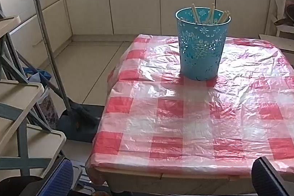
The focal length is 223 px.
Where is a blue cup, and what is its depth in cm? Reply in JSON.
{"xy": [202, 43], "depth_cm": 48.7}
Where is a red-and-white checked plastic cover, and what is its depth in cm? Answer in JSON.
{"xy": [235, 122], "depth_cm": 44.5}
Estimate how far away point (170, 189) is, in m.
0.386
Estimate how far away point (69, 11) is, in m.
1.551
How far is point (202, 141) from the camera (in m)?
0.408
